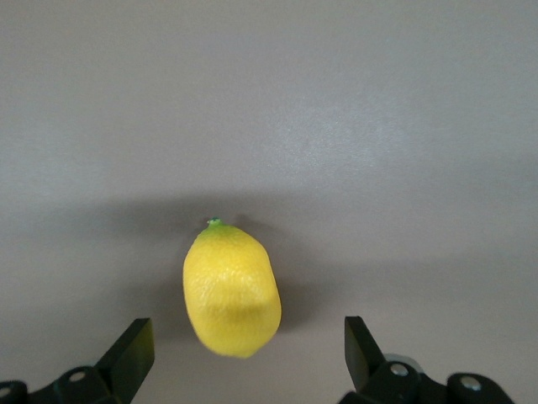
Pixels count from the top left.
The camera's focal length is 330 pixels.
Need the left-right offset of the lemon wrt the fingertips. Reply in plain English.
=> Something like 1.2 cm left.
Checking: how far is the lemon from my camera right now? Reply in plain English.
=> It's about 19.3 cm away.
